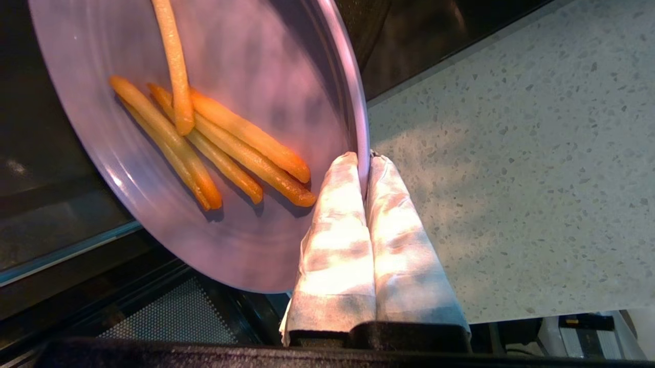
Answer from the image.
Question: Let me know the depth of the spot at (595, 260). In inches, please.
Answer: 7.8

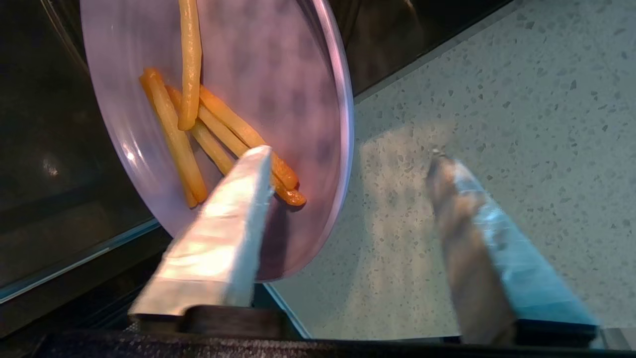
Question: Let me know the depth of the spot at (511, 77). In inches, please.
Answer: 6.6

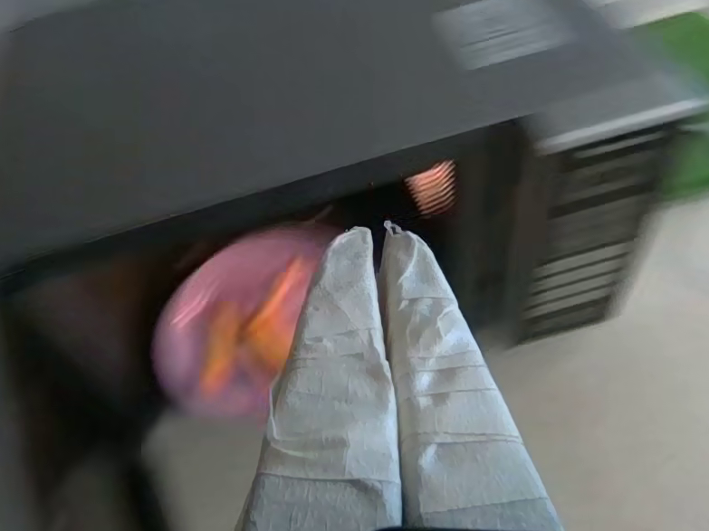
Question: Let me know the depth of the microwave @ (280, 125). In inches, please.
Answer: 15.1

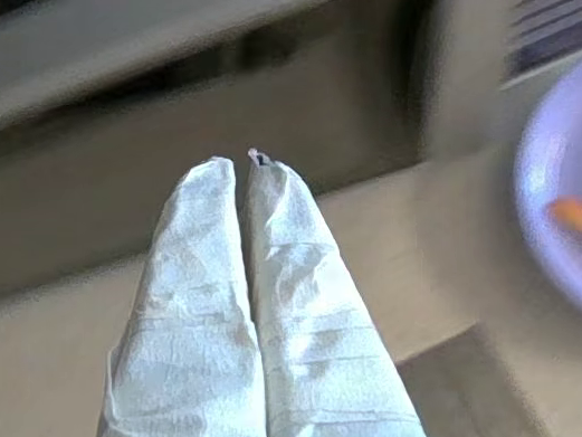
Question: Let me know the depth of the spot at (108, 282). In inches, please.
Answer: 18.9

